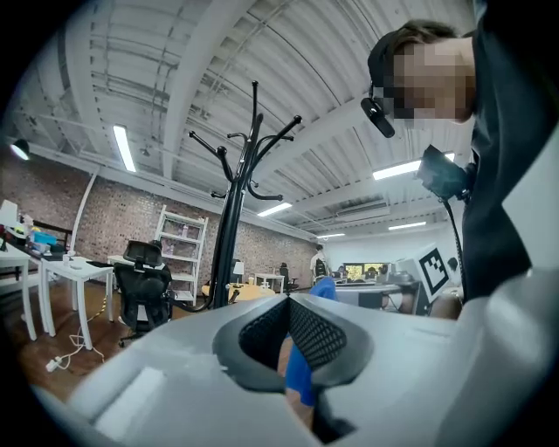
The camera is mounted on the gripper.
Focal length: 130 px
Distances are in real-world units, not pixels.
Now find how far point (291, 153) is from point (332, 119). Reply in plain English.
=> Point (291, 153) lies at a distance from point (332, 119) of about 73 cm.
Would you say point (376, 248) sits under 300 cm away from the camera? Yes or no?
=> no
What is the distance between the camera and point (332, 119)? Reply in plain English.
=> The camera sees point (332, 119) at a depth of 128 cm.
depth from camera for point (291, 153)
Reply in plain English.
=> Seen from the camera, point (291, 153) lies at a depth of 178 cm.
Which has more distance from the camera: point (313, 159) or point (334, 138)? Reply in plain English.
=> Looking at point (334, 138) and point (313, 159), the one further back is point (313, 159).
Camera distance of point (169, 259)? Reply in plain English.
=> From the look of it, point (169, 259) is 248 cm from the camera.
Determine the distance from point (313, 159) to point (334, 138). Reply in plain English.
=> Between point (313, 159) and point (334, 138), the distance is 55 cm.
